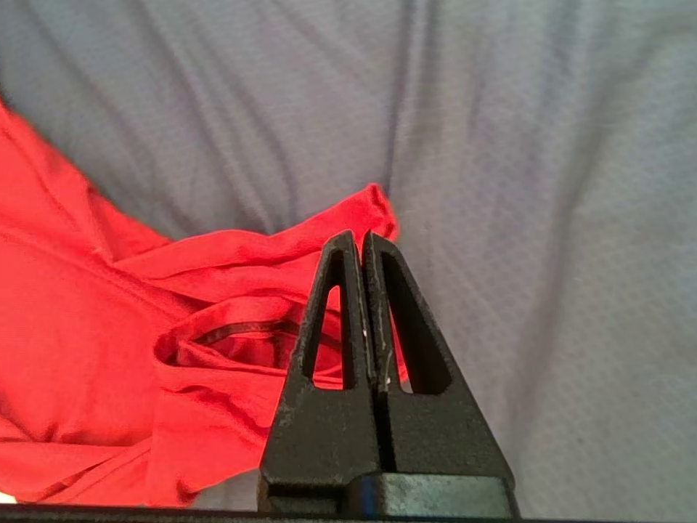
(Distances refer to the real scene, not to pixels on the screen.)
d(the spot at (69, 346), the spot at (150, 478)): 0.112 m.
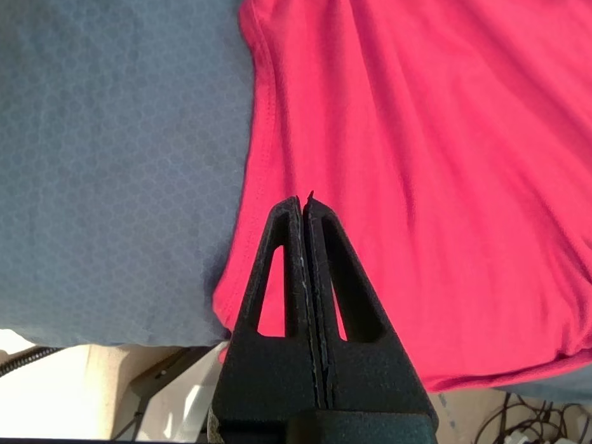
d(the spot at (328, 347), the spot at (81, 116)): 0.186 m.
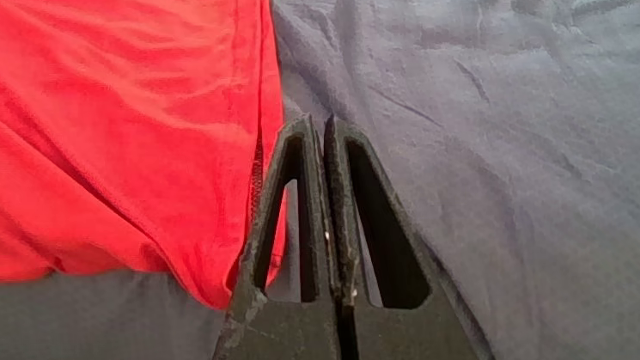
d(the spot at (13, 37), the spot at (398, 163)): 0.291 m.
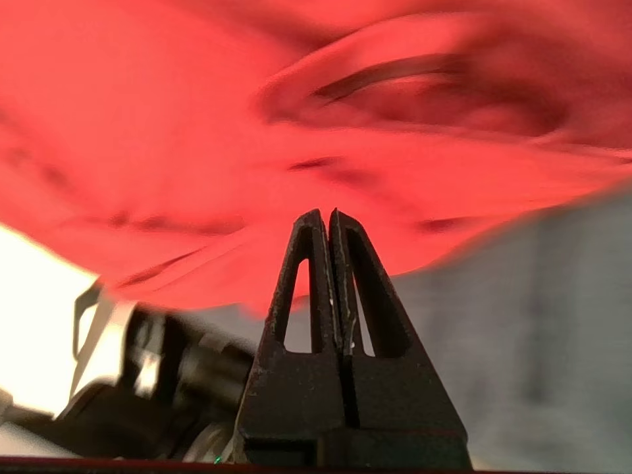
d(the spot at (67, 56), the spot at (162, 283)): 0.132 m.
